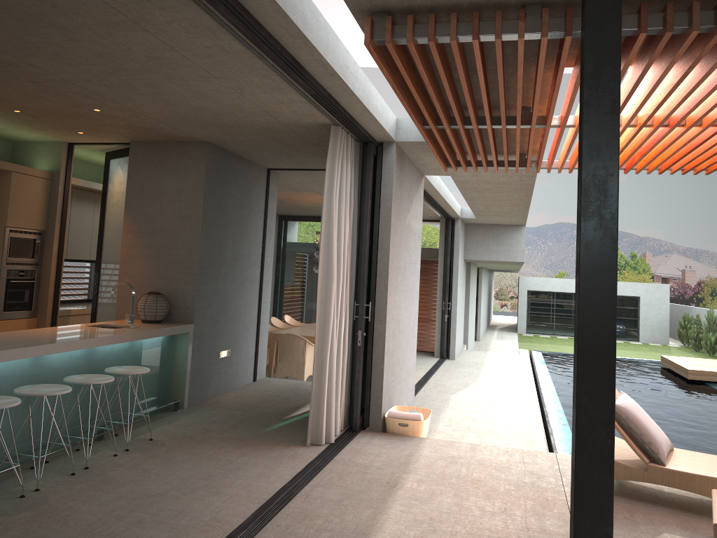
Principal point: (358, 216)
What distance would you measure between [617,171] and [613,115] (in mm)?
195

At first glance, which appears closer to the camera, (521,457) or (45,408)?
(45,408)

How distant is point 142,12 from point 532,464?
4.70m

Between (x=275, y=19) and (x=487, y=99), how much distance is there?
5.11 ft

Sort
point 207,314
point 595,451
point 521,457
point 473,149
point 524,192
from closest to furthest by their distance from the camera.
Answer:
1. point 595,451
2. point 521,457
3. point 473,149
4. point 207,314
5. point 524,192

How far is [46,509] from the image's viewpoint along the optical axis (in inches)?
151

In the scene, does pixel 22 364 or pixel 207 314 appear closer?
pixel 22 364

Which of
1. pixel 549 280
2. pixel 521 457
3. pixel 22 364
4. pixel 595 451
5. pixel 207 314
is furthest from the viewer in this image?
pixel 549 280

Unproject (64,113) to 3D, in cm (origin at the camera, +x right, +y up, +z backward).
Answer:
(-285, 101, -600)

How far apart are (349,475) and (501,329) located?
28330mm

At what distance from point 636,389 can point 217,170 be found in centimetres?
890

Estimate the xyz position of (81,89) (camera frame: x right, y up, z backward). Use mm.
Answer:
(-2289, 1055, -5116)

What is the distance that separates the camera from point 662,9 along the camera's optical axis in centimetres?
297

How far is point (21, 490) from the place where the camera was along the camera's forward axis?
4143mm

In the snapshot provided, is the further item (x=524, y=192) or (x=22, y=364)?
(x=524, y=192)

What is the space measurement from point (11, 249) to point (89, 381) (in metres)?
2.88

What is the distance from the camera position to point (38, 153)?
755 cm

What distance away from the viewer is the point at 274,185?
29.4 ft

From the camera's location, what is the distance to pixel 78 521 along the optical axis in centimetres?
370

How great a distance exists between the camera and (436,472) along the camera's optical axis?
5043 millimetres

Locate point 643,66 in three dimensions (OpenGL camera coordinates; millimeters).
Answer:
(1565, 825, -3402)

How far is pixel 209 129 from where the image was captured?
640cm

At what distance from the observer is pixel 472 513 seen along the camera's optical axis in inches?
165
